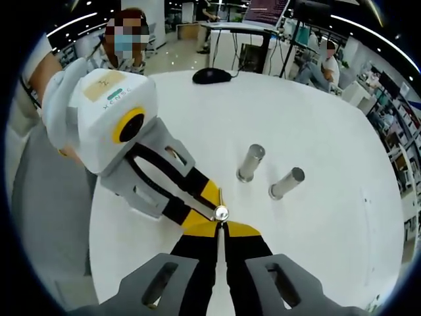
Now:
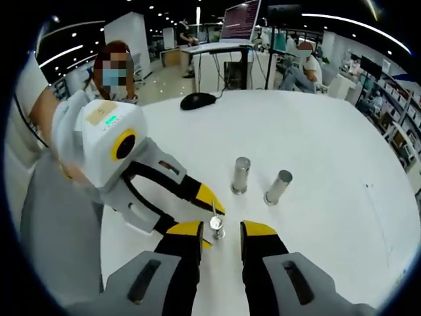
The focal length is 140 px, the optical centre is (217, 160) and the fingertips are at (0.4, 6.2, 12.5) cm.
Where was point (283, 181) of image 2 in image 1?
[294, 179]
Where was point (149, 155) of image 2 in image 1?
[156, 138]
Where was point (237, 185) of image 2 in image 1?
[244, 172]
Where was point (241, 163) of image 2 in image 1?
[255, 151]
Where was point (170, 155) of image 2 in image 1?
[179, 141]
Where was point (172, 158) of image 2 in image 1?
[181, 145]
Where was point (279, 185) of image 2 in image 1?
[289, 182]
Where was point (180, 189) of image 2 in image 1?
[185, 182]
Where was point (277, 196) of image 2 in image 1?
[283, 192]
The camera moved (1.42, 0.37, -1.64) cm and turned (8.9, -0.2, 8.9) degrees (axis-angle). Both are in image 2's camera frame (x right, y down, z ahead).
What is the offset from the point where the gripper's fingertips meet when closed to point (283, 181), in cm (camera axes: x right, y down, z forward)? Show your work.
Match in image 1: (294, 179)
Lens distortion: too large to triangulate
Estimated depth ≈ 15.3 cm
Right of the camera ≈ 7.9 cm
Down from the camera ≈ 2.6 cm
From the fingertips = (right, down, depth) - fingertips = (7.9, 2.6, 15.3) - (0.4, 6.2, 12.5) = (7.5, -3.6, 2.8) cm
Between the fingers? no
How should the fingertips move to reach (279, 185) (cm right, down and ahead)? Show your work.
Match in image 1: (289, 182)
Lens distortion: too large to triangulate
Estimated depth ≈ 16.1 cm
Right of the camera ≈ 7.9 cm
Down from the camera ≈ 3.2 cm
From the fingertips = (right, down, depth) - fingertips = (7.9, 3.2, 16.1) - (0.4, 6.2, 12.5) = (7.5, -3.0, 3.6) cm
Between the fingers? no
